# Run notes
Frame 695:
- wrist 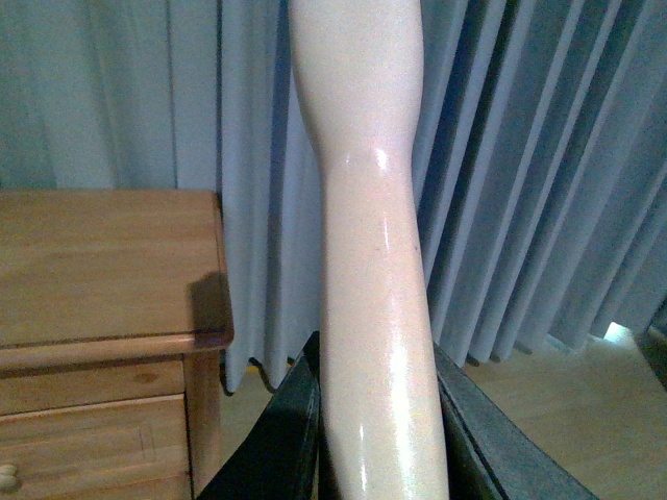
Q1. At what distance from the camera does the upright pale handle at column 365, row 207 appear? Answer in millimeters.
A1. 90

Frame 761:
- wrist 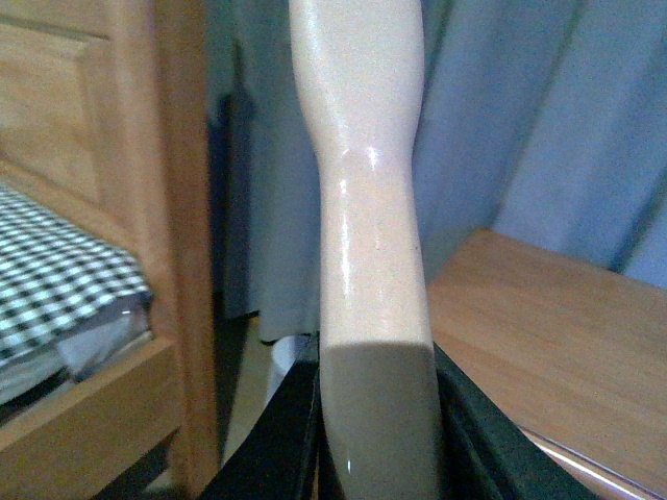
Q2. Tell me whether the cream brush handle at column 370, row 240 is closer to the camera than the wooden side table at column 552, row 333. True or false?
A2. true

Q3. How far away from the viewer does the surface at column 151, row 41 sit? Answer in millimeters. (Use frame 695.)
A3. 661

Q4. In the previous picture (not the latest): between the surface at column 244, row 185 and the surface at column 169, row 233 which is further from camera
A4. surface at column 244, row 185

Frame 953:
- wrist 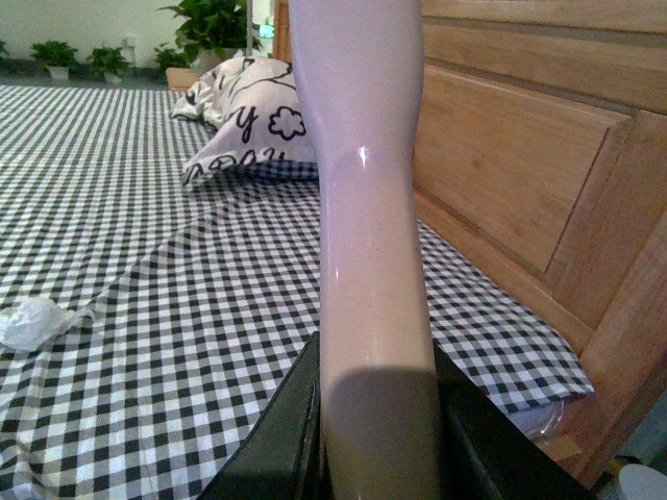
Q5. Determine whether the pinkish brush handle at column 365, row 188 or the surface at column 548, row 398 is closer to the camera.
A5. pinkish brush handle at column 365, row 188

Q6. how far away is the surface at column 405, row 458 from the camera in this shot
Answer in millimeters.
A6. 70

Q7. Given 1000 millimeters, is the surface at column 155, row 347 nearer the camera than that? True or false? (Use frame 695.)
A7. true

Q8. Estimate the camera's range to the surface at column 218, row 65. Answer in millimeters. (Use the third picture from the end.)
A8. 682

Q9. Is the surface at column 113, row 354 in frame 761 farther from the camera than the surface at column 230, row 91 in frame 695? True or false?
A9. false

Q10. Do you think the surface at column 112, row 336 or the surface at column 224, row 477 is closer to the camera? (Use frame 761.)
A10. surface at column 224, row 477

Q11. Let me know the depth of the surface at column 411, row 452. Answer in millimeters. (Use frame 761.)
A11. 71

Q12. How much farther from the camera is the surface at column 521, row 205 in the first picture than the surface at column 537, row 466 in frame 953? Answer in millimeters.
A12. 930

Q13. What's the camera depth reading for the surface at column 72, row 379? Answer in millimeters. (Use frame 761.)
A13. 413

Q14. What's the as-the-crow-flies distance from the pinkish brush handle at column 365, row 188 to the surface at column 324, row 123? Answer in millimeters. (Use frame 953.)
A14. 24

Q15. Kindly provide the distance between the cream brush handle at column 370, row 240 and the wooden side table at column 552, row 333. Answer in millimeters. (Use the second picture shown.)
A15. 501

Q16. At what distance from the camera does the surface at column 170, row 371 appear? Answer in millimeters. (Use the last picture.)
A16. 380

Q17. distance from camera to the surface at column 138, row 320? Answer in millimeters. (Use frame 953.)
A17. 433

